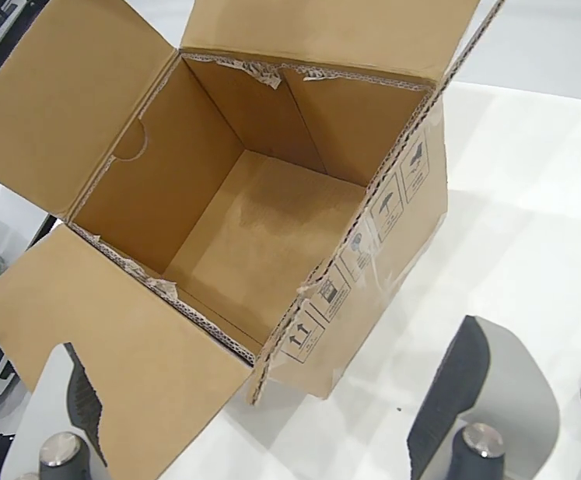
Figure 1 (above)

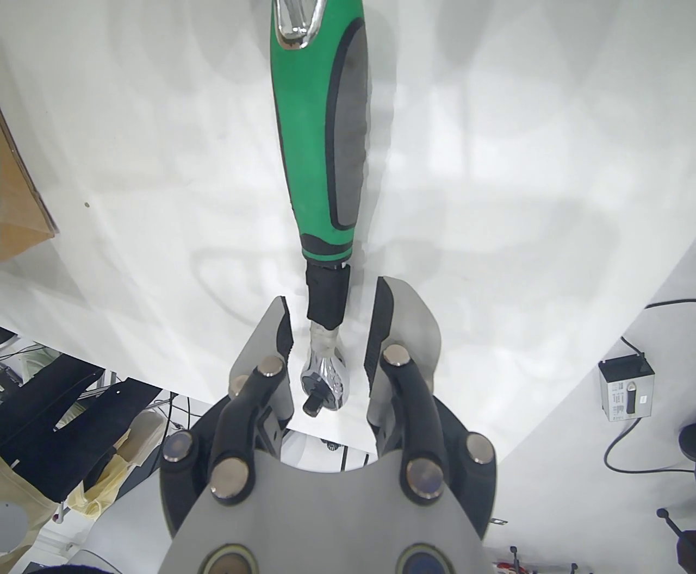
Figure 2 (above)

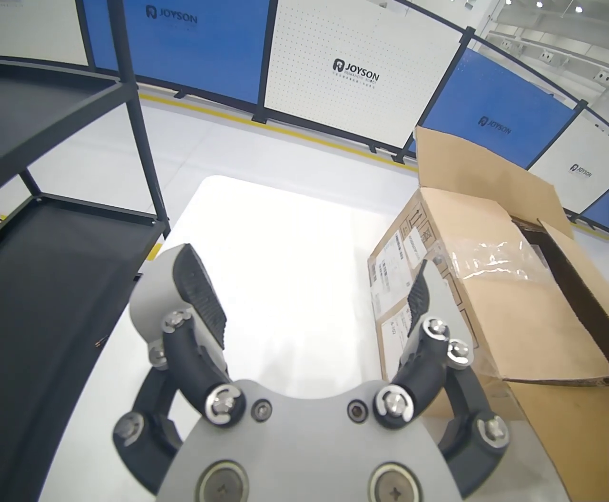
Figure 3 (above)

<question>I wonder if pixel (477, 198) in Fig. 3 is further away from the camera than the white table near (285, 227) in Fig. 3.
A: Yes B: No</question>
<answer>B</answer>
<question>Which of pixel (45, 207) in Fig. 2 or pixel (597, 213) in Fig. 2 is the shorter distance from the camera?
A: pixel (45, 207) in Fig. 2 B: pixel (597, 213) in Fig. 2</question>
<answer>B</answer>
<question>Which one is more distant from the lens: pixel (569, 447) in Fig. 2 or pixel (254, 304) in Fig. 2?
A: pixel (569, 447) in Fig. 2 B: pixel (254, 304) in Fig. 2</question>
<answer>A</answer>
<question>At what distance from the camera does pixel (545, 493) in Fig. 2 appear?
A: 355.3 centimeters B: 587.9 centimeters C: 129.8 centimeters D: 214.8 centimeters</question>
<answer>C</answer>
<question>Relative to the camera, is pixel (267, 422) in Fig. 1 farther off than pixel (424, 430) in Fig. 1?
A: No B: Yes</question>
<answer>B</answer>
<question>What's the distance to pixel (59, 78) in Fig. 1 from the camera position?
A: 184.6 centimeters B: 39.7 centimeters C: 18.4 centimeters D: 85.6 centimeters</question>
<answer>B</answer>
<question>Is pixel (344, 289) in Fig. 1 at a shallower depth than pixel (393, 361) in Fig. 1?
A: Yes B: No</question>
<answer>A</answer>
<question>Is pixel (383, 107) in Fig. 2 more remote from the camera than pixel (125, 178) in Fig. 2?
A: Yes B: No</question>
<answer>B</answer>
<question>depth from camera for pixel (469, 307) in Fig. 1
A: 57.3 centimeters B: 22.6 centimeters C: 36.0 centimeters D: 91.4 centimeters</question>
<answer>C</answer>
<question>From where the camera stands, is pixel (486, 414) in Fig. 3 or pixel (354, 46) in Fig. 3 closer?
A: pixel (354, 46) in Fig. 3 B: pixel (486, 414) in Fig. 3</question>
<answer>B</answer>
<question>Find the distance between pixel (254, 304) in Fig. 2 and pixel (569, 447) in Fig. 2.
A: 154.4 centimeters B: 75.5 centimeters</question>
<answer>A</answer>
